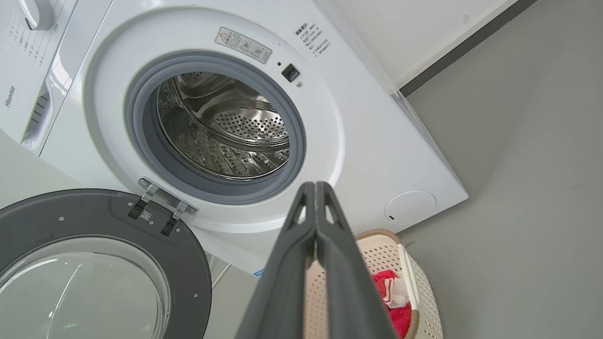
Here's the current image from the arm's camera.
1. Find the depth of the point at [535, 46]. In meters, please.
0.718 m.
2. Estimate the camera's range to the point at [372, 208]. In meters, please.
0.596 m.
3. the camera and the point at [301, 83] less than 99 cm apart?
Yep.
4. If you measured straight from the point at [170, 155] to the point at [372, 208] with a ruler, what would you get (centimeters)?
46.9 cm.
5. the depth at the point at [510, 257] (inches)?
18.7 in.
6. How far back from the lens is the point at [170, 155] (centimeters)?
60.6 cm.
